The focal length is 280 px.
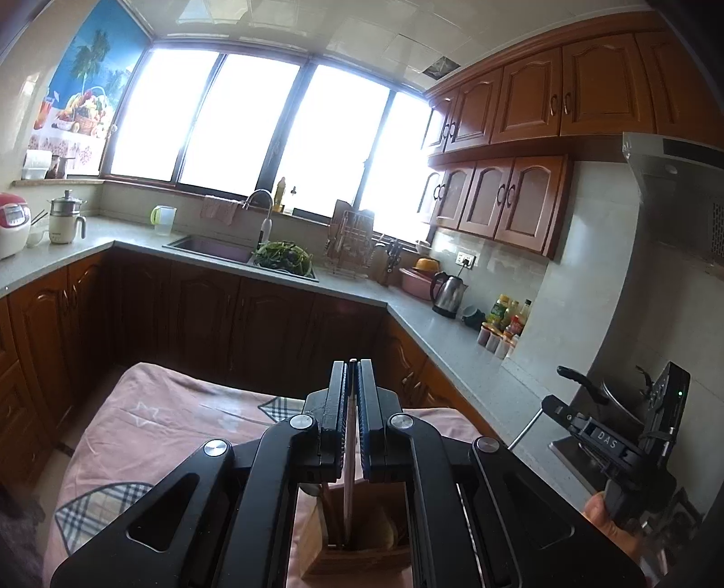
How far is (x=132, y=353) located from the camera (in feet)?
3.75

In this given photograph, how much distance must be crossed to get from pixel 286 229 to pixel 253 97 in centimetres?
103.7

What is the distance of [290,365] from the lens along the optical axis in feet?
4.51

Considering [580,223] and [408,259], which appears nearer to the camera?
[580,223]

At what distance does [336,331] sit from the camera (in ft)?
4.47

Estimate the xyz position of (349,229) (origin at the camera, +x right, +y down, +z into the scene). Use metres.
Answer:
(0.006, -0.391, 1.596)

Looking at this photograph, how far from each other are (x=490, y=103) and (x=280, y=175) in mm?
1389

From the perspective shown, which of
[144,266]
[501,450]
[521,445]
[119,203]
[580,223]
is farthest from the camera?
[119,203]

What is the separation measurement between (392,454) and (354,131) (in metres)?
2.09

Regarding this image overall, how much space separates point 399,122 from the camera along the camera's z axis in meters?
1.80

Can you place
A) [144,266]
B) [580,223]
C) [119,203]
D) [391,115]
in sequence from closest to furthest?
[580,223], [144,266], [119,203], [391,115]

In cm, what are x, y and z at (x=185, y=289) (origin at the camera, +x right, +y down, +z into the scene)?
(-74.9, -3.5, 112.9)

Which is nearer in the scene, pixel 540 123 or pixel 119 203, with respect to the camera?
pixel 540 123

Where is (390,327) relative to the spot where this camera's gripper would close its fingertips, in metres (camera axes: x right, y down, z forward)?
(0.193, 0.108, 1.149)

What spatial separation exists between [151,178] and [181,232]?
56.5cm

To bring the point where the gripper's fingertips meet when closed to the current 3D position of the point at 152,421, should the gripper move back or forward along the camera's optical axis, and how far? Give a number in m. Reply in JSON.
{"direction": "forward", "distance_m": 0.215}

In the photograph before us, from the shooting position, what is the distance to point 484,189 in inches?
47.21

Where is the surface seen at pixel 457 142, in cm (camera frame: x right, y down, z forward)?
(58.9, -83.8, 126.7)

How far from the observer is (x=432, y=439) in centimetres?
6.8

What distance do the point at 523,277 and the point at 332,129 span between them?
156.0cm

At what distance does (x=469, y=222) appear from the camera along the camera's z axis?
4.160 feet

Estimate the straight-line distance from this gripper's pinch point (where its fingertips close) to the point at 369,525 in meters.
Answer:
0.24

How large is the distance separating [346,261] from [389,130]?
3.576ft

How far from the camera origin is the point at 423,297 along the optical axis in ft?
5.47

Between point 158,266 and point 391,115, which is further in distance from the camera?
point 391,115

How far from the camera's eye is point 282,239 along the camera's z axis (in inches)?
65.95

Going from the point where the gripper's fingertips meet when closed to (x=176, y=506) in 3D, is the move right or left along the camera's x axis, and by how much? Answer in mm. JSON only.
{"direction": "left", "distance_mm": 42}
